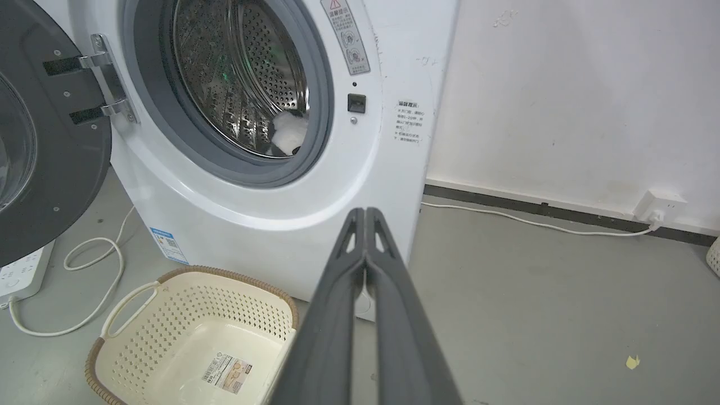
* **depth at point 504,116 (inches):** 30.2
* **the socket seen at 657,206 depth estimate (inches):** 29.3
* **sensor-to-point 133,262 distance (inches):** 29.0
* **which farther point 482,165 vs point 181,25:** point 482,165
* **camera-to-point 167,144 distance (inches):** 19.1
